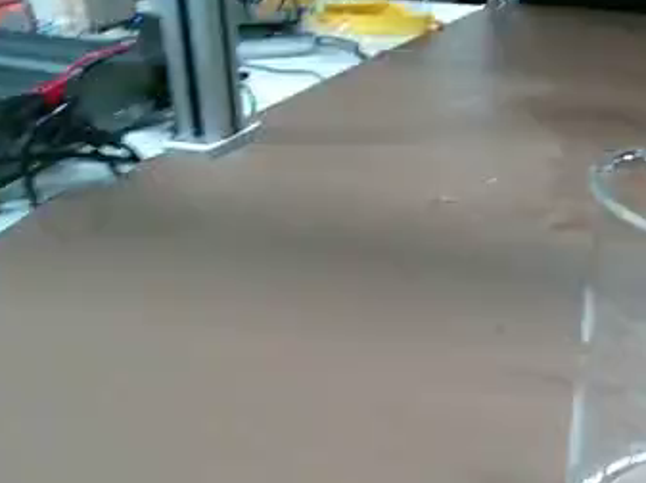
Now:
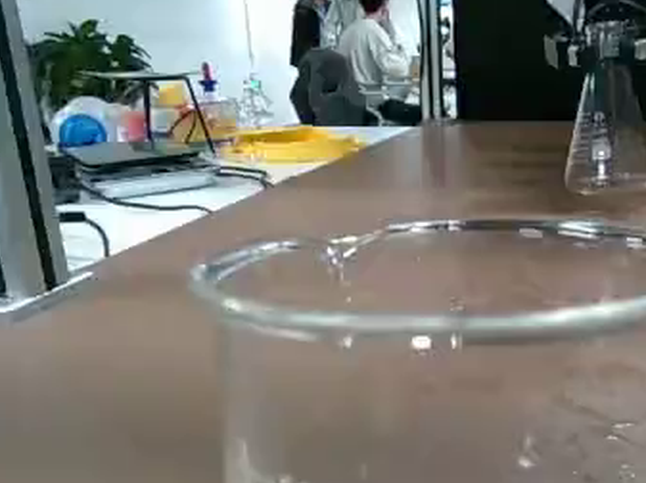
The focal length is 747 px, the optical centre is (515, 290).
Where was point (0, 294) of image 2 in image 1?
[199, 135]
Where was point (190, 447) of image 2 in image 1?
[397, 255]
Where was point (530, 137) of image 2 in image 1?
[592, 25]
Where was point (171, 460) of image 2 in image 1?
[387, 262]
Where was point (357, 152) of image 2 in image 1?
[436, 30]
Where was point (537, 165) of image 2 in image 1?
[605, 57]
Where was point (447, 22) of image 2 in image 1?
out of view
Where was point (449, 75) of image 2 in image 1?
out of view
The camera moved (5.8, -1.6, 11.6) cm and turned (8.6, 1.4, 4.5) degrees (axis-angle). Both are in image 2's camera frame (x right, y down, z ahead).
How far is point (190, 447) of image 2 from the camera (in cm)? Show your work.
In image 1: (397, 255)
Lens distortion: small
Corrected for the turn = (397, 255) rotated by (-8.6, -1.4, -4.5) degrees = (380, 378)
Shift in x = 380 − 190 = 190 px
Pixels from centre = 380 − 515 = -135 px
Depth = (focal length × move right − pixels from centre × move ahead) ÷ shift = (747 × 5.8 − (-135) × 11.6) ÷ 190 = (4332.6 − (-1566)) ÷ 190 = 5898.6 ÷ 190 = 31.0 cm
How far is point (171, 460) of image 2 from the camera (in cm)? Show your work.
In image 1: (387, 262)
Lens distortion: small
Corrected for the turn = (387, 262) rotated by (-8.6, -1.4, -4.5) degrees = (370, 386)
Shift in x = 370 − 171 = 199 px
Pixels from centre = 370 − 515 = -145 px
Depth = (focal length × move right − pixels from centre × move ahead) ÷ shift = (747 × 5.8 − (-145) × 11.6) ÷ 199 = (4332.6 − (-1682)) ÷ 199 = 6014.6 ÷ 199 = 30.2 cm
